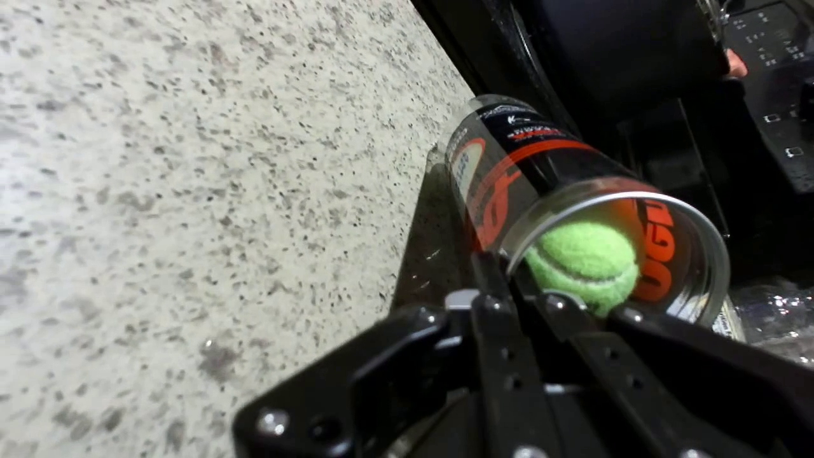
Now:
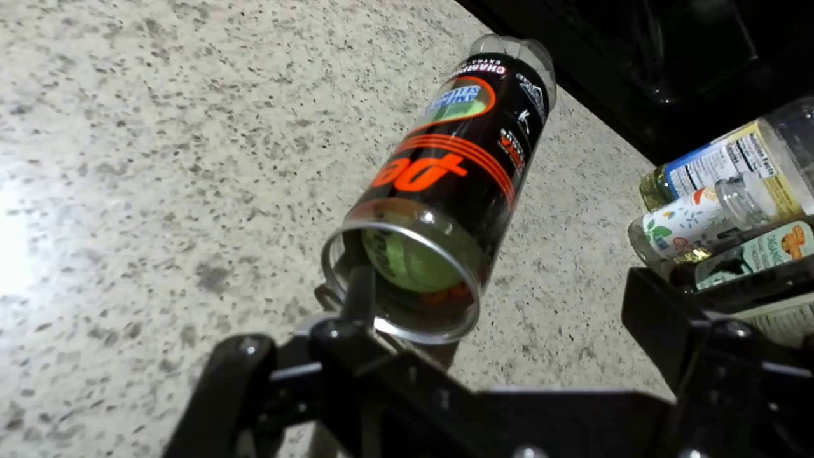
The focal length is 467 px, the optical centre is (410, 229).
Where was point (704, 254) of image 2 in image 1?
hidden
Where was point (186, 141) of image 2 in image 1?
[222, 187]
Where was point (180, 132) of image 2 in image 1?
[219, 175]
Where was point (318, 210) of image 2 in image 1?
[338, 297]
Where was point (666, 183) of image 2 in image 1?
hidden
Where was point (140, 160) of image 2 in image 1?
[169, 198]
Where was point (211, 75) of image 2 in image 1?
[262, 120]
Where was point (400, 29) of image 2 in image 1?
[435, 121]
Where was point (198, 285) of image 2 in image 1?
[200, 368]
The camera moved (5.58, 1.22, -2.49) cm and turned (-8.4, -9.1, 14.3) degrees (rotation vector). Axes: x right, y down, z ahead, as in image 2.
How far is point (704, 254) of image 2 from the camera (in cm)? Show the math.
In image 1: hidden, so can't triangulate
Depth by eye ≈ 42.2 cm
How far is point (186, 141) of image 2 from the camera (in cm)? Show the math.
In image 1: (222, 187)
Lens distortion: small
Corrected for the turn = (222, 187) rotated by (8.4, 9.1, -14.3) degrees = (288, 159)
Disparity in x = 288 − 186 = 102 px
Pixels from centre = 288 − 410 = -122 px
Depth = (focal length × move right − pixels from centre × move ahead) / disparity = (467 × 5.58 − (-122) × (-2.49)) / 102 = (2605.86 − 303.78) / 102 = 2302.08 / 102 = 22.6 cm
